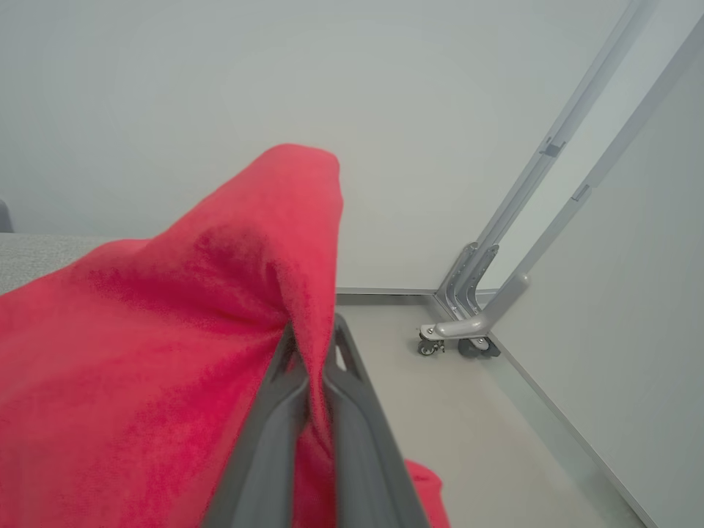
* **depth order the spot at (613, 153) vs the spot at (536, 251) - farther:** spot at (536, 251)
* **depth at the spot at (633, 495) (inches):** 22.7
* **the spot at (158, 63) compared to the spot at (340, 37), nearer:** spot at (158, 63)
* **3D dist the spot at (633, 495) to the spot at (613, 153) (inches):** 21.8
